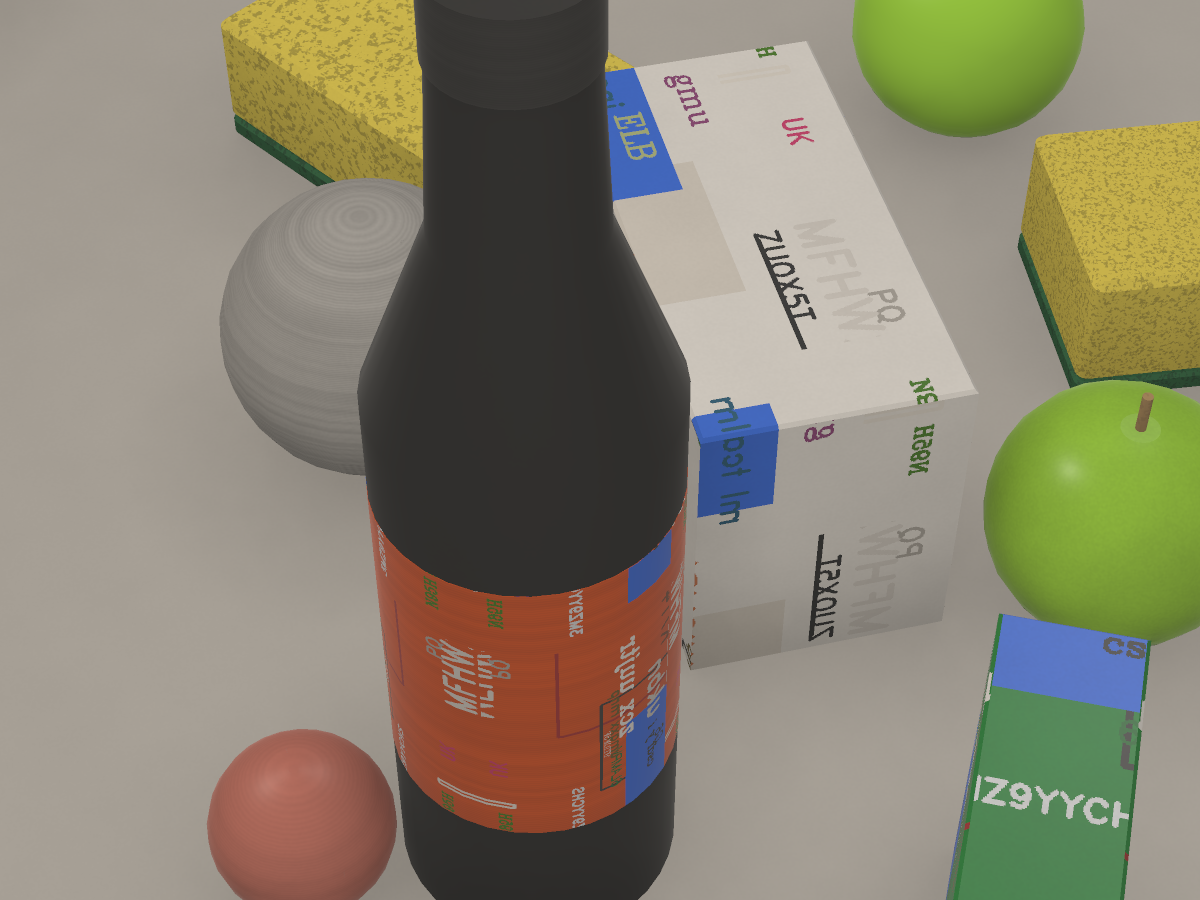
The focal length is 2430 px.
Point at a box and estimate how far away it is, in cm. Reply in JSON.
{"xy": [791, 356], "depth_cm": 52.5}
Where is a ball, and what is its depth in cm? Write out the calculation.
Location: (302, 819)
Edge pixels: (208, 814), (395, 814)
Size in pixels = 395 − 208 = 187 px
True size ≈ 3.9 cm
Depth = focal length × true size ÷ size in pixels = 2430 × 3.9 ÷ 187 = 50.7 cm
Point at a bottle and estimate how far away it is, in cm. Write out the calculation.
Location: (527, 479)
Edge pixels: (363, 450), (687, 450)
Size in pixels = 687 − 363 = 324 px
True size ≈ 5.8 cm
Depth = focal length × true size ÷ size in pixels = 2430 × 5.8 ÷ 324 = 43.5 cm
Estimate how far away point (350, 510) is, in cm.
60.1
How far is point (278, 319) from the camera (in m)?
0.562
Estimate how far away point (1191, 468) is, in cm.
53.6
